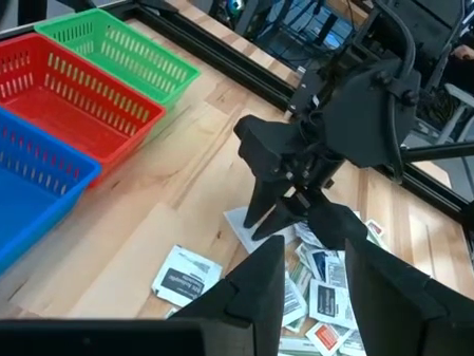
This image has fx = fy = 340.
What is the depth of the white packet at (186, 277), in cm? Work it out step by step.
Physical size ≈ 5.3 cm
Edges: (174, 303), (198, 255)
Size in pixels = √((198 - 174)² + (303 - 255)²) = 54 px
Depth = focal length × physical size / size in pixels = 340 × 5.3 / 54 = 33.4 cm
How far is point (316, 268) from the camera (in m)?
0.403
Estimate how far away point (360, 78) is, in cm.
23.3
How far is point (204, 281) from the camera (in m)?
0.326
